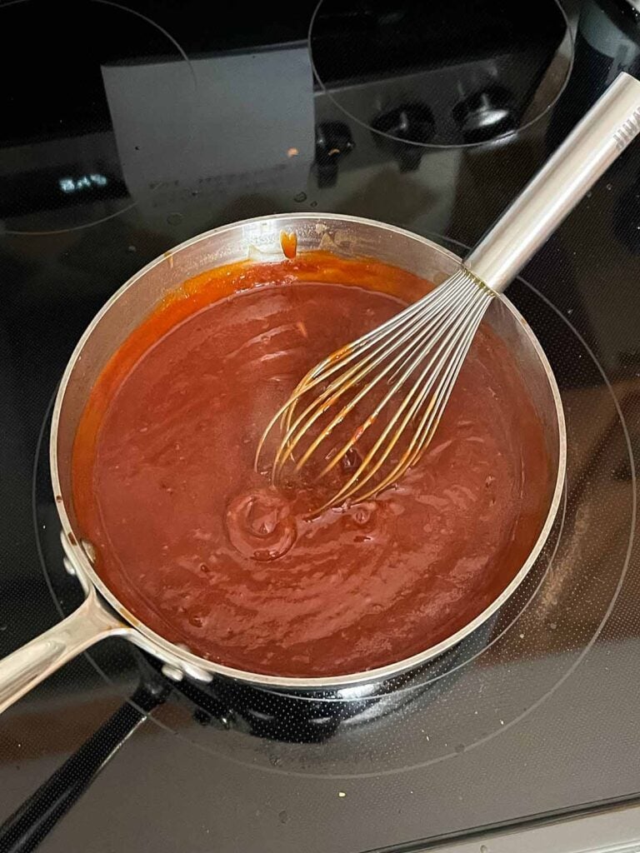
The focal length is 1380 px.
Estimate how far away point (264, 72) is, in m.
0.668
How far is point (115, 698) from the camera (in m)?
0.535
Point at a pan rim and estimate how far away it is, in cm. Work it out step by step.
Location: (288, 680)
Edges: (67, 536), (566, 446)
Apparent size = √((566 − 67)² + (536 − 446)²) = 507 px
Real size ≈ 18.4 cm
Distance from the camera = focal length × real size ÷ apparent size = 1380 × 18.4 ÷ 507 = 50.1 cm
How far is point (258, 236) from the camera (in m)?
0.612
